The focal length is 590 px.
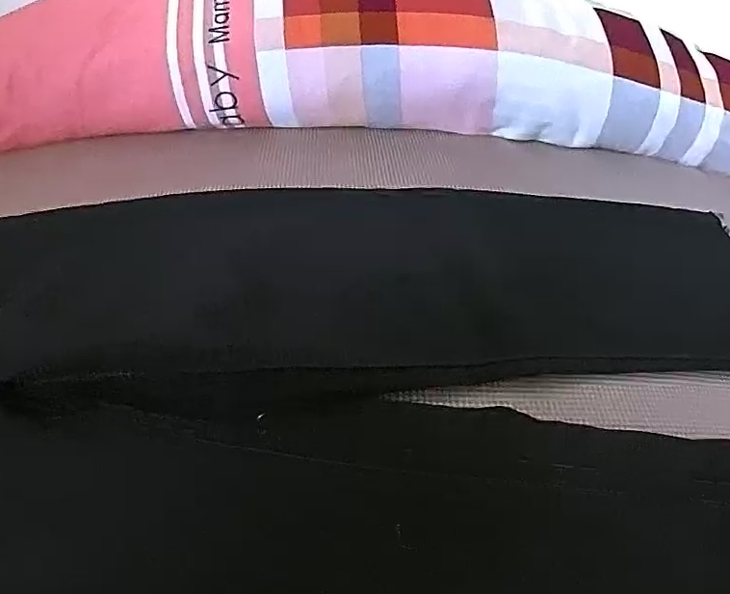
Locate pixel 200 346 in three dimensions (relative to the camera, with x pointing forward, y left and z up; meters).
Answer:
(0.278, 0.079, -0.023)

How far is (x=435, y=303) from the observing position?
32.3 centimetres

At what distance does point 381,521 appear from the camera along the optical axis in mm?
213

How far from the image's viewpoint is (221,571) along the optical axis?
7.61 inches

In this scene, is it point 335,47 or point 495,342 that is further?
point 335,47

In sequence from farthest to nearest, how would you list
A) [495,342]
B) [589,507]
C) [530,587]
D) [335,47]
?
[335,47], [495,342], [589,507], [530,587]

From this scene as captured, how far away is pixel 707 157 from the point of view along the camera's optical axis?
0.534 metres

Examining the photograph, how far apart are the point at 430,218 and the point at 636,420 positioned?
189mm

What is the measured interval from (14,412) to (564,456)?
260mm

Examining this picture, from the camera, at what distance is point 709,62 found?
49.6cm

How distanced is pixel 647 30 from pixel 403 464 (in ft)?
1.614

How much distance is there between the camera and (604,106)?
0.489 metres

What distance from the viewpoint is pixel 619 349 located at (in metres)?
0.306

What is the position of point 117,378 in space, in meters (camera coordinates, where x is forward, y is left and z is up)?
(0.259, 0.116, -0.035)

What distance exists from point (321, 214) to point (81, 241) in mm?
161

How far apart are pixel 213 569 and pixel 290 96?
0.398m

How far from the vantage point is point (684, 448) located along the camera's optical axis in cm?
25.6

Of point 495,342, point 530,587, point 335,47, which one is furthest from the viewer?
point 335,47

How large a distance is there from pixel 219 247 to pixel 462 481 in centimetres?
21.0

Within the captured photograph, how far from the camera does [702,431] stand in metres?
0.269

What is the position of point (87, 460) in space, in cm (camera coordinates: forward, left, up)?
(22.9, 12.1, -6.7)

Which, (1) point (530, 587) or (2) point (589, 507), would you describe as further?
(2) point (589, 507)
